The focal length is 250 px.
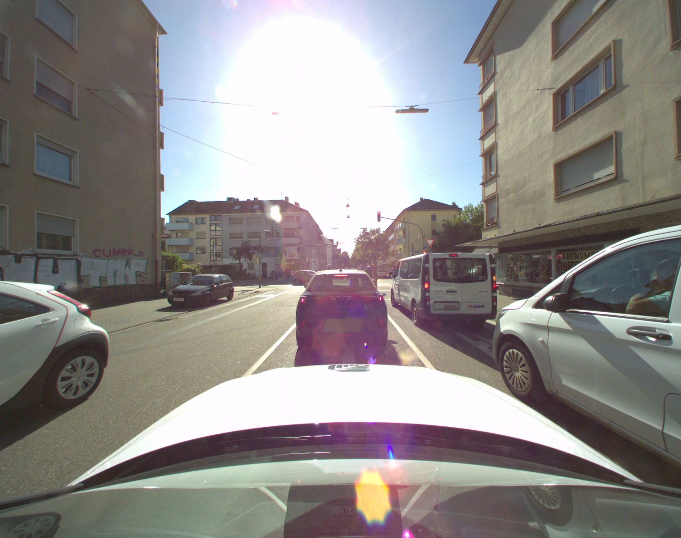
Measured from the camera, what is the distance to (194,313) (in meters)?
9.68

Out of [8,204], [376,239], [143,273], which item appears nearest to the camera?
[8,204]

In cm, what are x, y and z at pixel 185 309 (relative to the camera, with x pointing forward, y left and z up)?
(1079, 676, -173)

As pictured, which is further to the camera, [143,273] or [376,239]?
[376,239]

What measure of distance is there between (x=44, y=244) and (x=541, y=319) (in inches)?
596

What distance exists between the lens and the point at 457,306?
20.4 ft

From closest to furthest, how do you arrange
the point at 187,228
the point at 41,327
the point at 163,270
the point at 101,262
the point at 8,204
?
the point at 41,327, the point at 8,204, the point at 101,262, the point at 163,270, the point at 187,228

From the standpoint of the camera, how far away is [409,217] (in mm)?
46930

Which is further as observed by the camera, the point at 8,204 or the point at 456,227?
the point at 456,227

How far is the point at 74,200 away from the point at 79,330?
35.9ft

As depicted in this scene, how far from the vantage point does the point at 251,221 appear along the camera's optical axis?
156 ft

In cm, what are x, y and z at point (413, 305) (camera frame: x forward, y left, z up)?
(718, -191, -105)

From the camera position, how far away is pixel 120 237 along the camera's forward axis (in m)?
12.3

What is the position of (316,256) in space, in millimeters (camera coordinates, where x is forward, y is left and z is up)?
(62544, 7068, 2749)

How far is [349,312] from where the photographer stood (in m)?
4.52

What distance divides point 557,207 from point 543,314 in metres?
9.96

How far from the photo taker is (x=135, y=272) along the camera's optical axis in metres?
13.0

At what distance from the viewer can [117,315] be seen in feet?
12.1

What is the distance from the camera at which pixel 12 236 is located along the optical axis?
27.3 feet

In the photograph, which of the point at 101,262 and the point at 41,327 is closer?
the point at 41,327

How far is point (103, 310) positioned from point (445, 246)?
142 ft

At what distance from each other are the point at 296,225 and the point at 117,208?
113 ft

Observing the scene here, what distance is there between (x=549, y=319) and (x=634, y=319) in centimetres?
76
